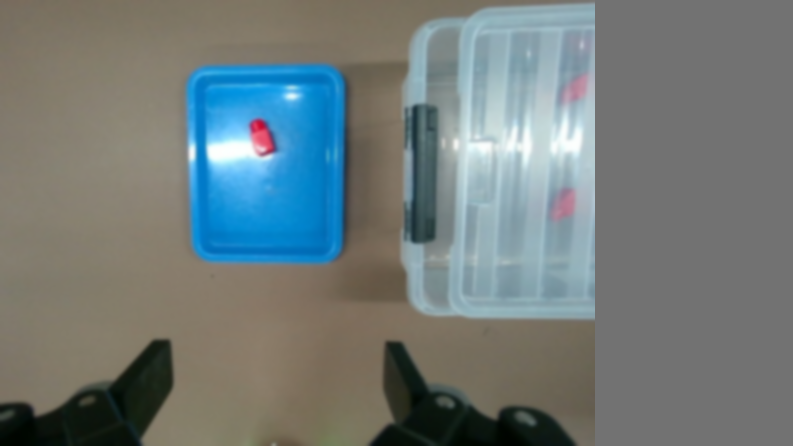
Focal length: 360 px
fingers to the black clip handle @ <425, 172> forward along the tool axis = 298 millimetres
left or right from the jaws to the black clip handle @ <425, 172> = Right
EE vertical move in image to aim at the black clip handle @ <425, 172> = Up
